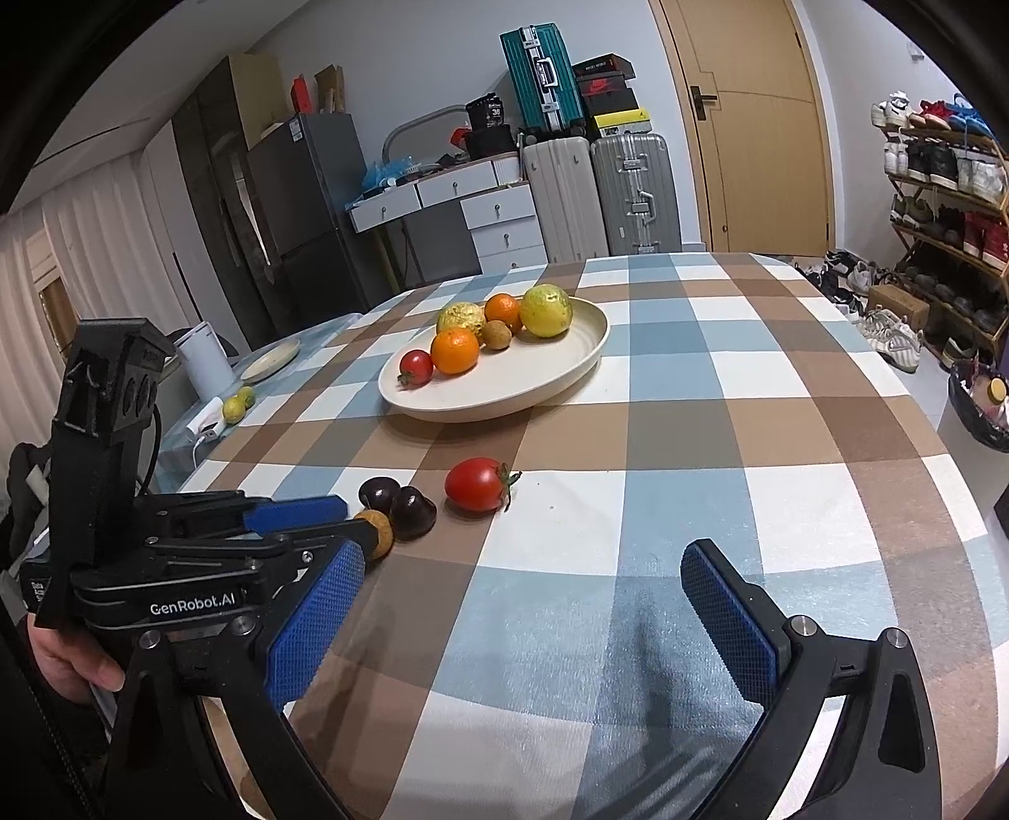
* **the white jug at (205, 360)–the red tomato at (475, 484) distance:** 1264 millimeters.
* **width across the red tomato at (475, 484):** 36 millimeters.
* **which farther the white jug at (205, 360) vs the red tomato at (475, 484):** The white jug.
